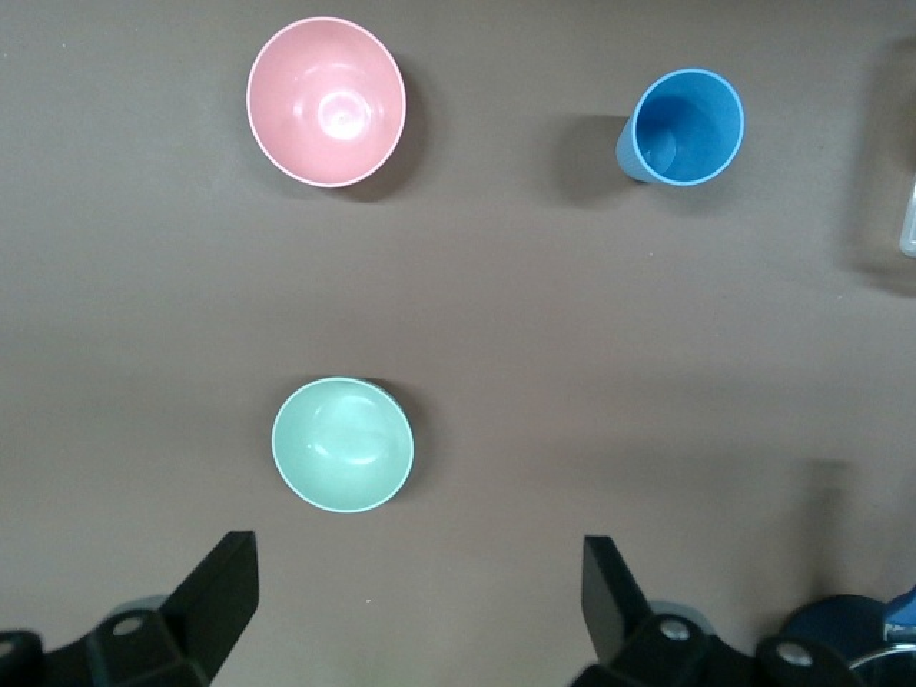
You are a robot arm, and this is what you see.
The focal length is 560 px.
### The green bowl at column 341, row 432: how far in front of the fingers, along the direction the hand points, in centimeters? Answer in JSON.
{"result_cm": 40.0}

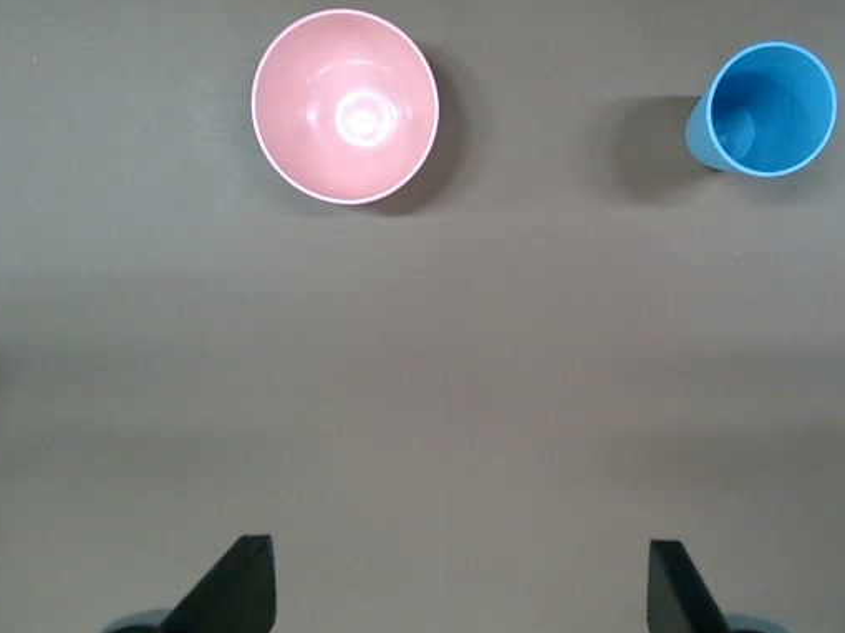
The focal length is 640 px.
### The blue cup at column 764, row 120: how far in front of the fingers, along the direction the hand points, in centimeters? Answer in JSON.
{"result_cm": 34.2}

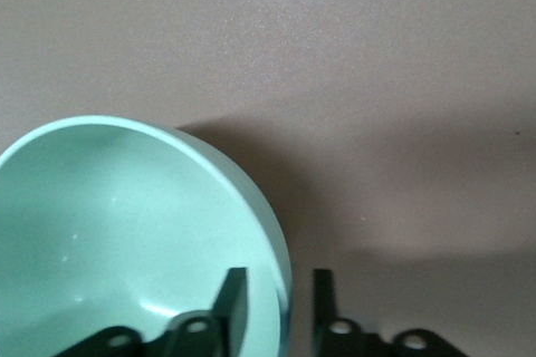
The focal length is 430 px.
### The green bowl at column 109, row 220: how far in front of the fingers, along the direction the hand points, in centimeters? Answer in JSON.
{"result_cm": 4.8}

